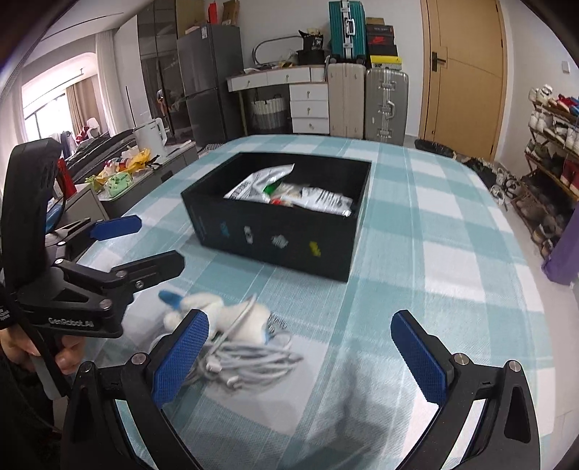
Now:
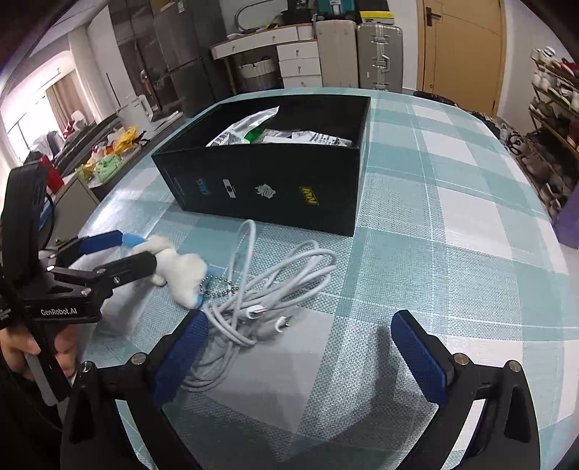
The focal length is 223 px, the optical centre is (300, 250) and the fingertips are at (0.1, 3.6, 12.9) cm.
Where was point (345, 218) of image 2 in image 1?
[342, 269]
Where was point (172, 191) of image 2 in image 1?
[195, 227]
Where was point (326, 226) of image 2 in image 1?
[325, 272]
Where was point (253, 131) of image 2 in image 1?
[270, 185]
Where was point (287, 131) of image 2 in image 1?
[298, 185]
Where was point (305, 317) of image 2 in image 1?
[304, 345]
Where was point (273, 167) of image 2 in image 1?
[288, 224]
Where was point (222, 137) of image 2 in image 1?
[243, 186]
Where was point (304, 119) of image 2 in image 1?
[314, 177]
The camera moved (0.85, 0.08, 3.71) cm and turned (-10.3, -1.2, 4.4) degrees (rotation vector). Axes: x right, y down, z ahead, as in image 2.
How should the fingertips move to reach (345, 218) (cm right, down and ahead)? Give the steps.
Same point in image 1: (342, 269)
Lens distortion: small
Without the rotation = (342, 269) rotated by (10.3, 1.2, -4.4) degrees = (347, 225)
Parallax in y = 225 - 218 = 7 px, too small to triangulate
Estimated depth: about 15.2 cm
Right of the camera = (x - centre x) * depth / focal length = (345 - 300) * 15.2 / 223 = 3.1 cm
Down from the camera = (y - centre y) * depth / focal length = (218 - 250) * 15.2 / 223 = -2.2 cm
From the fingertips = (right, down, depth) - fingertips = (3.1, -2.2, 15.2) - (0.1, 3.6, 12.9) = (3.0, -5.8, 2.3) cm
Between the fingers? no
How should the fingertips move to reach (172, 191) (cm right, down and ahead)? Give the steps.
Same point in image 1: (195, 227)
Lens distortion: too large to triangulate
Estimated depth: about 18.8 cm
Right of the camera: about -12.6 cm
Down from the camera: about -5.9 cm
From the fingertips = (right, down, depth) - fingertips = (-12.6, -5.9, 18.8) - (0.1, 3.6, 12.9) = (-12.7, -9.5, 5.9) cm
Between the fingers? no
